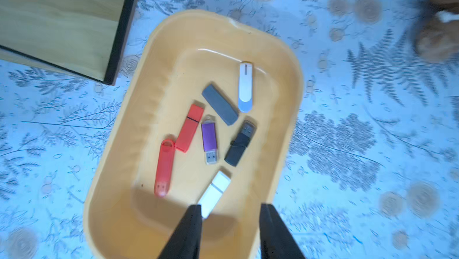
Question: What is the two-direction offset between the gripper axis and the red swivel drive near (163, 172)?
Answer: left: 0.083 m / down: 0.091 m

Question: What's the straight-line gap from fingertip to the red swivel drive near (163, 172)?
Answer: 0.169 m

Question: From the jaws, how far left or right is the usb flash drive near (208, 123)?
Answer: left: 0.029 m

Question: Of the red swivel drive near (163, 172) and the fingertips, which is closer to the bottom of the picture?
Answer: the fingertips

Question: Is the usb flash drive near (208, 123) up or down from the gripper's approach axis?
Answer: down

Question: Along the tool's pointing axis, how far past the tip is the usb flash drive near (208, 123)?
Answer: 0.147 m

